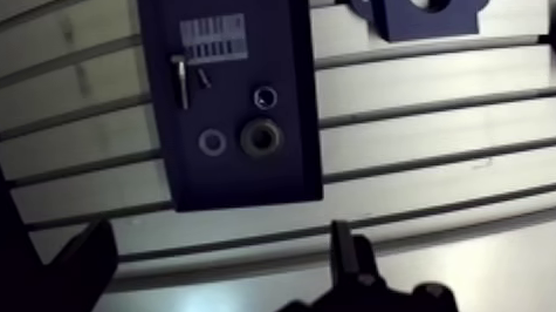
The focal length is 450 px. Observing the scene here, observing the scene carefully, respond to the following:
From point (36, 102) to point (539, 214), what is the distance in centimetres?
49.7

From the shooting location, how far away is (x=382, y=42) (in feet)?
1.133

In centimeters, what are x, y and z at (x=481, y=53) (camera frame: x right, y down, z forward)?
(17.1, -8.9, 34.5)

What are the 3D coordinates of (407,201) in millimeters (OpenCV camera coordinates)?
(118, 40, 395)

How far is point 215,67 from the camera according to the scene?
349mm

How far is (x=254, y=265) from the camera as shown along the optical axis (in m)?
0.419

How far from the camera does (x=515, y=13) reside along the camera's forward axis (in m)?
0.331

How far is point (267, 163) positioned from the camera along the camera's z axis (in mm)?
378

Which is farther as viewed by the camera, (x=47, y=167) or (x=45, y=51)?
(x=47, y=167)

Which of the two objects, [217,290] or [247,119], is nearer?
[247,119]

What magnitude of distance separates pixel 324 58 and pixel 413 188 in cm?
14.1

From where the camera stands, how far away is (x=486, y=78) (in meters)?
0.353

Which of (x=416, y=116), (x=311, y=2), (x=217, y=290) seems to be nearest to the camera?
(x=311, y=2)

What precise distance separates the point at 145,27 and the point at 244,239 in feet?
0.701

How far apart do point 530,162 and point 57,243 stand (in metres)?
0.478

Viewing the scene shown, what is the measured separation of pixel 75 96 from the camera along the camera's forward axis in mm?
364

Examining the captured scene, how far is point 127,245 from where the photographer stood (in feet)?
1.367

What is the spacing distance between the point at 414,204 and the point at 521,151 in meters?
0.115

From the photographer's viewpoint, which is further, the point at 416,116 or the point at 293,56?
the point at 416,116

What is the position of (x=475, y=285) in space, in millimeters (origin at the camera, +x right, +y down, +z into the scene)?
(203, 132, 416)

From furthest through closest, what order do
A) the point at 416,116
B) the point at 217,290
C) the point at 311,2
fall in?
the point at 217,290 > the point at 416,116 > the point at 311,2

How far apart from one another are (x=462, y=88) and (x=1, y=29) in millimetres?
418

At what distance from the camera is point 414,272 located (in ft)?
1.340
